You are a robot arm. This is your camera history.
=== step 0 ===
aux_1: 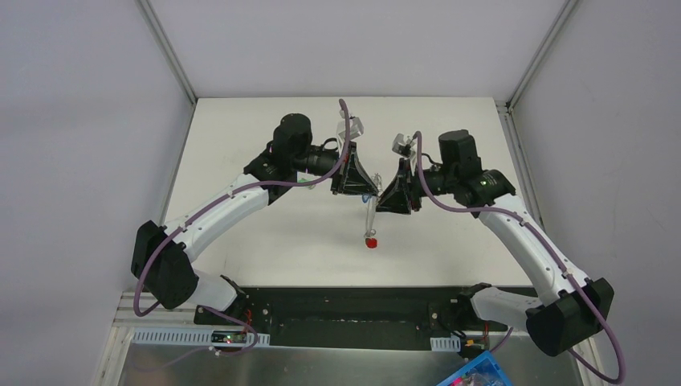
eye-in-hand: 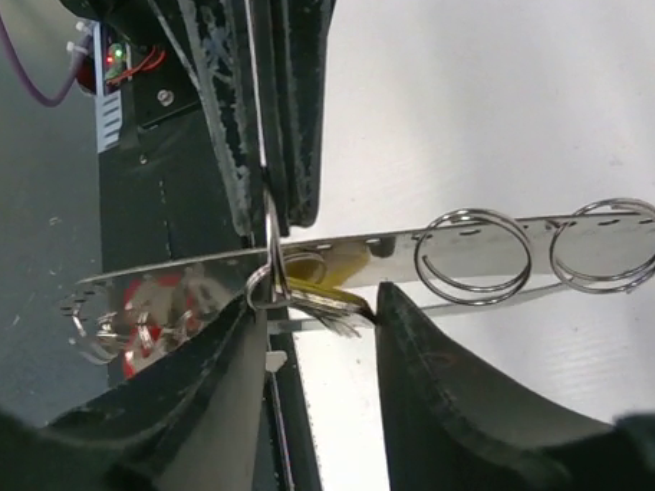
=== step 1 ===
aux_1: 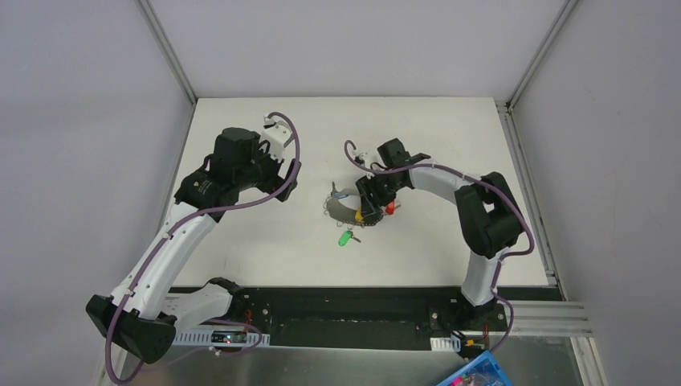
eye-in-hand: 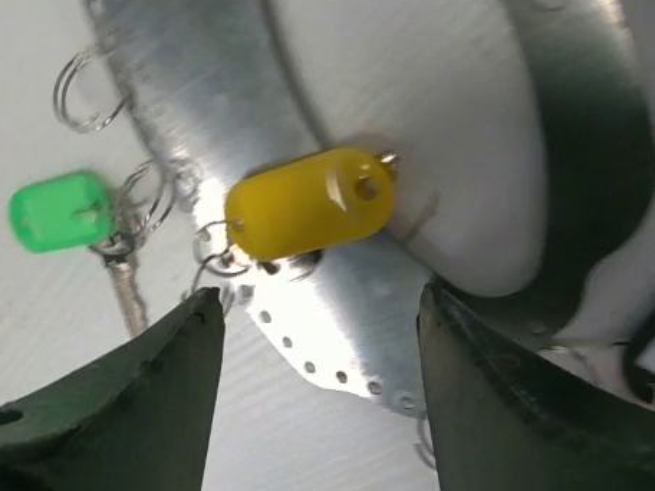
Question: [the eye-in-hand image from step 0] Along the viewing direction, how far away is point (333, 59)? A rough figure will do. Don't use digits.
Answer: Forty-seven centimetres.

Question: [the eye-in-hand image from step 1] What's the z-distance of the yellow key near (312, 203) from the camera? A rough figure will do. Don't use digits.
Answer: Fifteen centimetres.

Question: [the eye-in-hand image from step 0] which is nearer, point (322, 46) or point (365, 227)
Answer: Point (322, 46).

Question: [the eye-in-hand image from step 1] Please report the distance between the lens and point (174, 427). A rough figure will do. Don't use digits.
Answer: Ten centimetres.

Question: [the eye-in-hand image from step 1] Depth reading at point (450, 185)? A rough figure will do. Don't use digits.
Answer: Fifteen centimetres.

